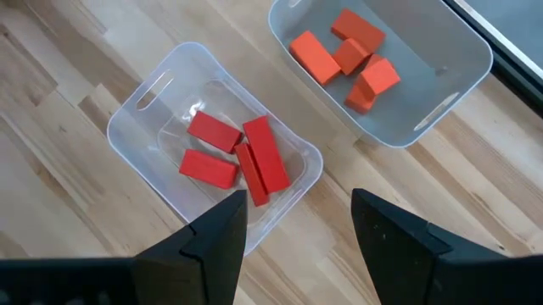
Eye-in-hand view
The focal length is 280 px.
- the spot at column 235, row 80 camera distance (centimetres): 35.5
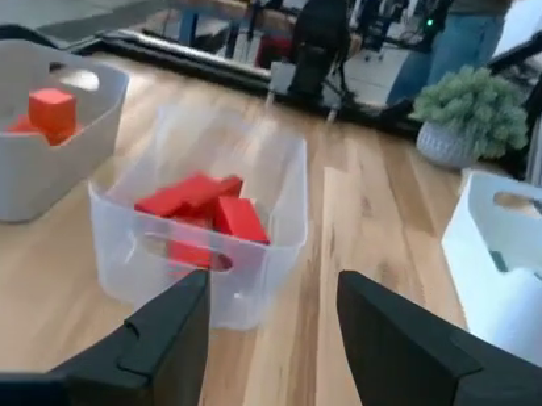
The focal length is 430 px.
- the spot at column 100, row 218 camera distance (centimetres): 25.4
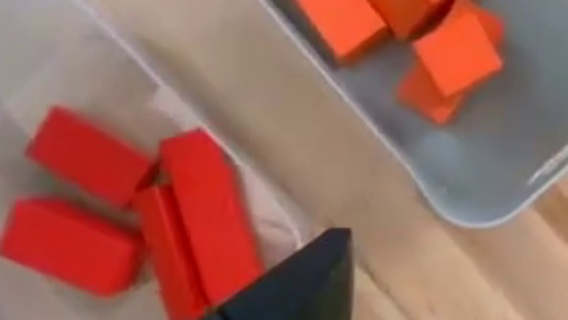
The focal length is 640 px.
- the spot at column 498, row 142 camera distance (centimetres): 32.7
